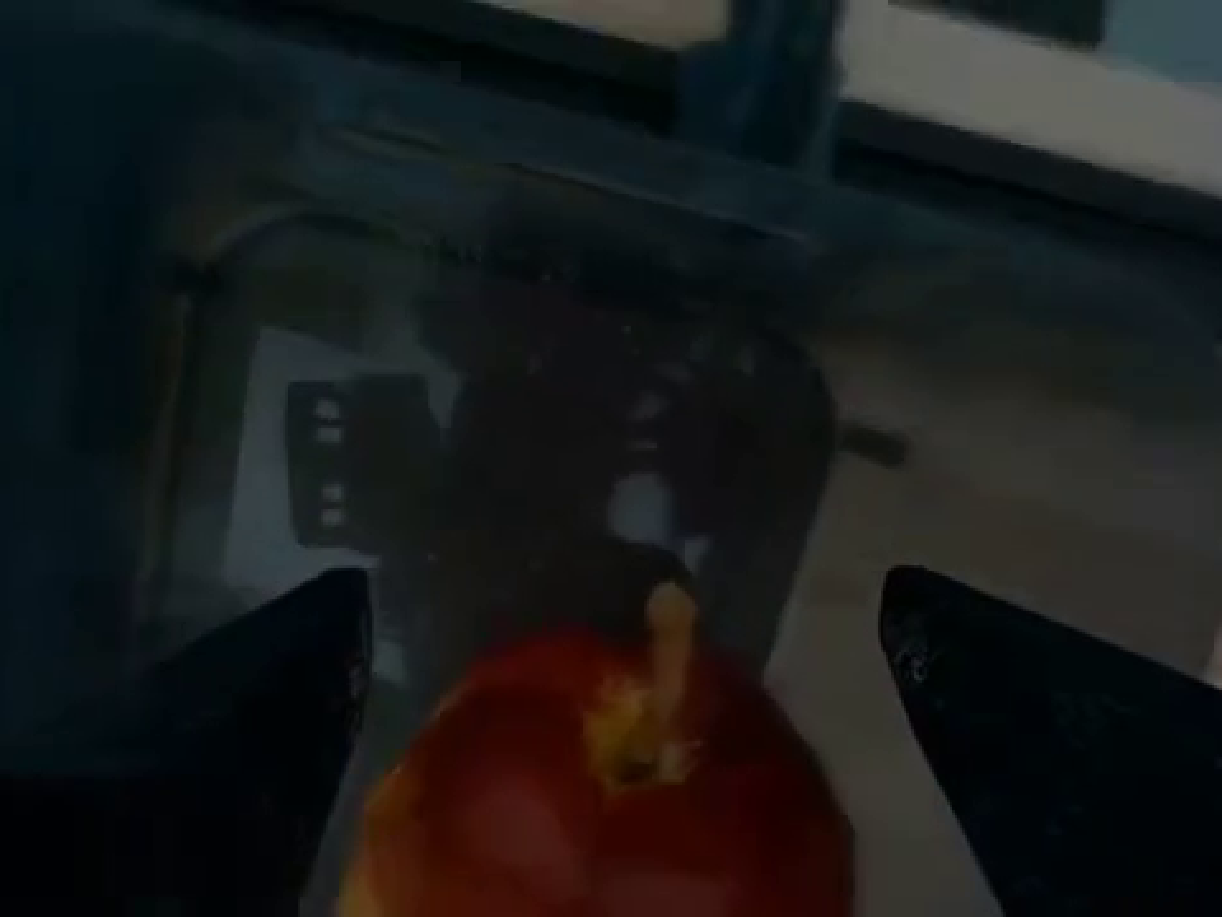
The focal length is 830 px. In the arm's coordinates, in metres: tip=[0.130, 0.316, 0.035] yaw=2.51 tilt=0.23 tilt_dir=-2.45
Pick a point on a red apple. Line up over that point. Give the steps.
Red apple: pixel (602, 778)
Where the gripper would land: (609, 535)
Offset right in the picture ~ -0.007 m
Offset up in the picture ~ -0.015 m
Picture right, in the arm's axes = (cos(yaw), sin(yaw)) = (cos(2.51), sin(2.51)) = (-0.807, 0.590)
Picture up, in the arm's axes = (-sin(yaw), cos(yaw)) = (-0.590, -0.807)
Move = offset right * picture right + offset up * picture up = -0.007 * (-0.807, 0.590) + (-0.015) * (-0.590, -0.807) = (0.014, 0.008) m
Target = tip + move = (0.130, 0.316) + (0.014, 0.008) = (0.144, 0.324) m
Length of the move = sqrt(0.014**2 + 0.008**2) = 0.016 m
Lined up to begin with (within 0.02 m)? 0.016 < 0.02, so yes
